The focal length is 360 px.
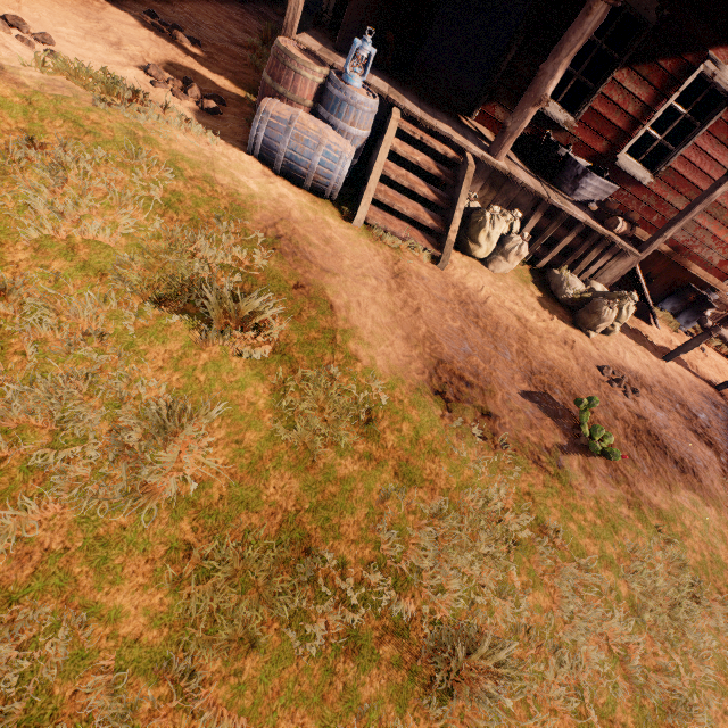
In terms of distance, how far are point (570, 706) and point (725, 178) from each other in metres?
6.86

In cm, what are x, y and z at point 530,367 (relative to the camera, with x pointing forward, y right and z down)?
(422, 193, 5)

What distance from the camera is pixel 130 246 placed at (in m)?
2.58

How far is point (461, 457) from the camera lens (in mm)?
2951

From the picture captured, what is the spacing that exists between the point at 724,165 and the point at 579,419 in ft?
22.1

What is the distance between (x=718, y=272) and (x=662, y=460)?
6.64 metres

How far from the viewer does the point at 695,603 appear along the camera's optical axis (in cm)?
329

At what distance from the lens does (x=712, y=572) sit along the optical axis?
3619 mm

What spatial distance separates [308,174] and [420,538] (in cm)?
363

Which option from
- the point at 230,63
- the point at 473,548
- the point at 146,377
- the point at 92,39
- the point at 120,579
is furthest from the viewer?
the point at 230,63

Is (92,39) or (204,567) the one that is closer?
(204,567)

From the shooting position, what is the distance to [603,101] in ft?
20.1

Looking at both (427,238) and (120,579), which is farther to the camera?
(427,238)

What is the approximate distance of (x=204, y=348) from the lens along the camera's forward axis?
247 cm

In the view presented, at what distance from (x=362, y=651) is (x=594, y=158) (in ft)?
27.4

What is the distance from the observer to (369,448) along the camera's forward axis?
263 centimetres

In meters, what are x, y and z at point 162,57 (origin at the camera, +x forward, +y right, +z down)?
(4.40, -2.44, -3.70)

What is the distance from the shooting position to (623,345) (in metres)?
6.07

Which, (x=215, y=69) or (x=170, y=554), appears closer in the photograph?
(x=170, y=554)

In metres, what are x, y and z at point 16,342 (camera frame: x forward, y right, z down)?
(2.11, -2.01, -0.12)

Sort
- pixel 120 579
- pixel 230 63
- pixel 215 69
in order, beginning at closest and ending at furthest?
pixel 120 579 → pixel 215 69 → pixel 230 63

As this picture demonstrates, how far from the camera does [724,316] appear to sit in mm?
9430

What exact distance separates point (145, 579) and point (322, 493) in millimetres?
1043
